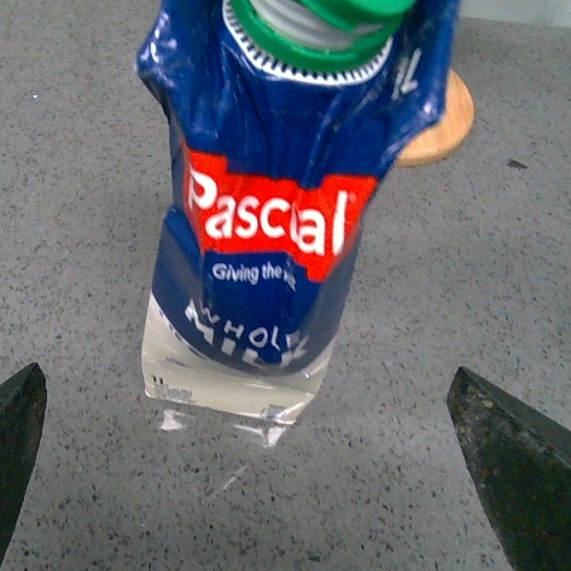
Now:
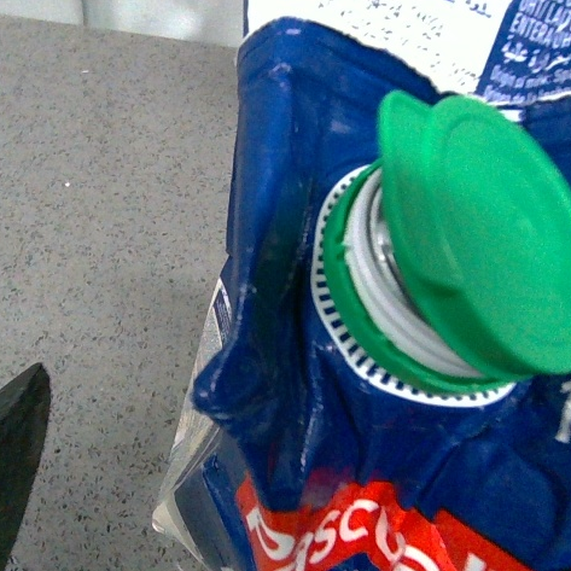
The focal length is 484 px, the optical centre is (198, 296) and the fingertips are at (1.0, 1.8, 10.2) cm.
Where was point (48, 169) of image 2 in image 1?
[39, 103]
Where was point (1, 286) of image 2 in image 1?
[1, 204]
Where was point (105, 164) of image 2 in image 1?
[92, 97]
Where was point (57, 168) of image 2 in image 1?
[47, 102]
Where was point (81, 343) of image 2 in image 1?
[76, 249]
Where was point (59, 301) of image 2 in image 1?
[55, 214]
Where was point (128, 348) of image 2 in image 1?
[119, 251]
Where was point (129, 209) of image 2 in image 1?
[116, 135]
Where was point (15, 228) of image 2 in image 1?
[11, 155]
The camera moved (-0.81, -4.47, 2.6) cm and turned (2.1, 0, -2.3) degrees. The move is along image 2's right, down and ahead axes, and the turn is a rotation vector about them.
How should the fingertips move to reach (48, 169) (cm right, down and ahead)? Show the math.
Match in image 1: (39, 103)
Lens distortion: small
With the camera's turn undone = (39, 103) rotated by (-2.1, 0, 2.3) degrees = (49, 117)
Parallax in y = 117 - 169 = -52 px
Pixels from centre = 117 - 296 = -179 px
Depth = (focal length * move down - pixels from centre * move ahead) / parallax = (484 * (-4.47) - (-179) * 2.6) / (-52) = (-2163.48 - (-465.4)) / (-52) = -1698.08 / (-52) = 32.7 cm
Right of the camera = (x - centre x) * depth / focal length = (48 - 198) * 32.7 / 484 = -10.1 cm
Down from the camera = (y - centre y) * depth / focal length = (169 - 296) * 32.7 / 484 = -8.6 cm
From the fingertips = (right, down, depth) - fingertips = (-10.1, -8.6, 32.7) - (1.0, 1.8, 10.2) = (-11.1, -10.4, 22.5) cm
Is that point where the fingertips would close? no
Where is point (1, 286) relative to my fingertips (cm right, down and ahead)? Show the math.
Match in image 1: (1, 204)
Lens distortion: small
With the camera's turn undone = (1, 204) rotated by (-2.1, 0, 2.3) degrees = (6, 214)
Parallax in y = 214 - 286 = -72 px
Pixels from centre = 214 - 296 = -82 px
Depth = (focal length * move down - pixels from centre * move ahead) / parallax = (484 * (-4.47) - (-82) * 2.6) / (-72) = (-2163.48 - (-213.2)) / (-72) = -1950.28 / (-72) = 27.1 cm
Right of the camera = (x - centre x) * depth / focal length = (1 - 198) * 27.1 / 484 = -11.0 cm
Down from the camera = (y - centre y) * depth / focal length = (286 - 296) * 27.1 / 484 = -0.6 cm
From the fingertips = (right, down, depth) - fingertips = (-11.0, -0.6, 27.1) - (1.0, 1.8, 10.2) = (-12.0, -2.4, 16.9) cm
Is that point where the fingertips would close? no
